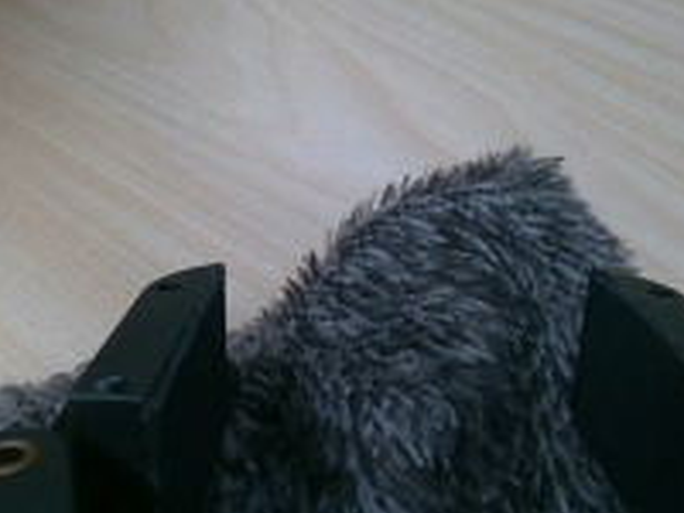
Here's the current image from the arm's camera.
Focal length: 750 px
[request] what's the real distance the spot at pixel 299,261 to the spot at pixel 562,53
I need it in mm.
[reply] 78 millimeters.
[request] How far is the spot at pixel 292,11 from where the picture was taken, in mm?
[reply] 178 millimeters.
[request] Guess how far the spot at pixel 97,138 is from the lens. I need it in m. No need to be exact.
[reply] 0.16 meters.
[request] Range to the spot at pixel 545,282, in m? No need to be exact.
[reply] 0.10 meters.
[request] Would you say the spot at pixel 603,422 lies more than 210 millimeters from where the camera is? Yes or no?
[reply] No.
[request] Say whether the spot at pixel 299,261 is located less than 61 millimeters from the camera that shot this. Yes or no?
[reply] No.
